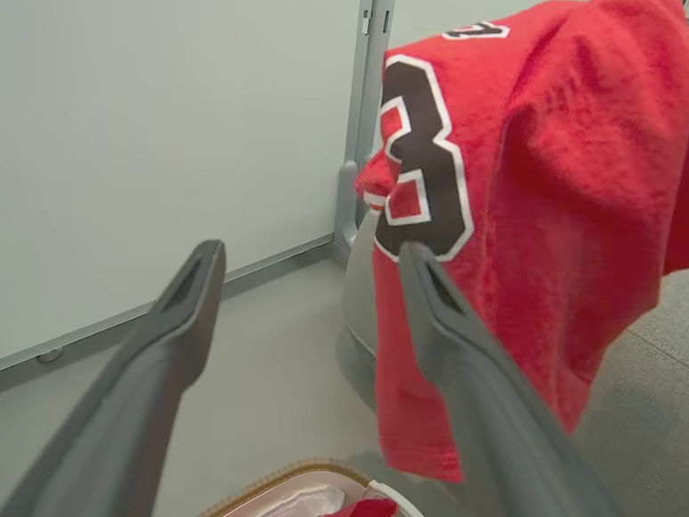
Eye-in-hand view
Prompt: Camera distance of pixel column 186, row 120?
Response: Maybe 58.6 centimetres.

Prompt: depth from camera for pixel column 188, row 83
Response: Maybe 56.1 centimetres.

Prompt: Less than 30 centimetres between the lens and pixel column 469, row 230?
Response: Yes.

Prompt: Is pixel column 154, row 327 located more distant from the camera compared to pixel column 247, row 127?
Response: No.

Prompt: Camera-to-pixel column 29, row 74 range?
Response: The camera is 43.2 centimetres from pixel column 29, row 74.

